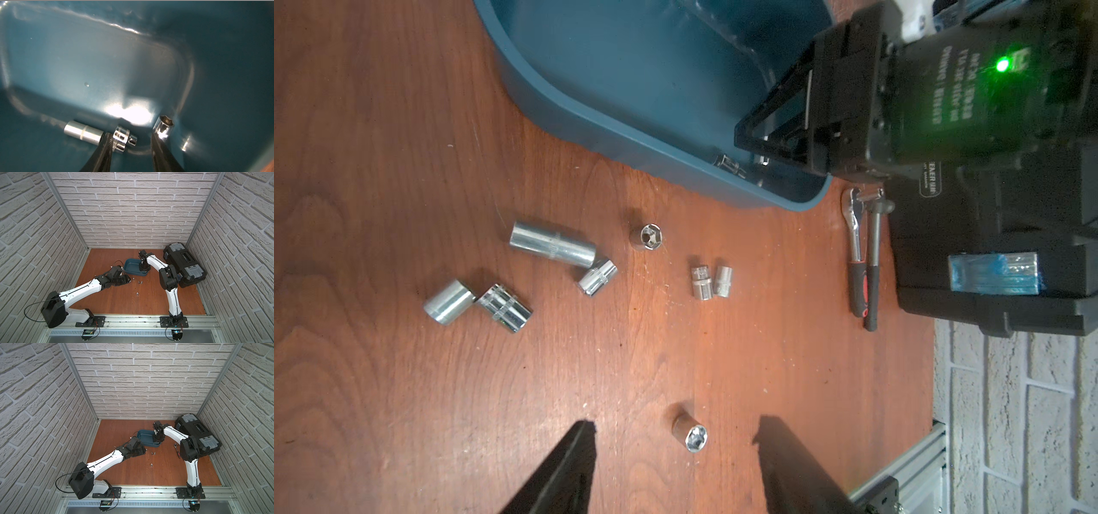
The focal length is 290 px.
1. would 10 cm of forward travel leave the gripper short of the ratchet at pixel 853,241
Reply YES or NO.
YES
2. left or right for the ratchet at pixel 853,241
My answer: right.
3. How far is the hammer at pixel 873,266 from the end of the gripper fingers?
Close to 38.3 cm.
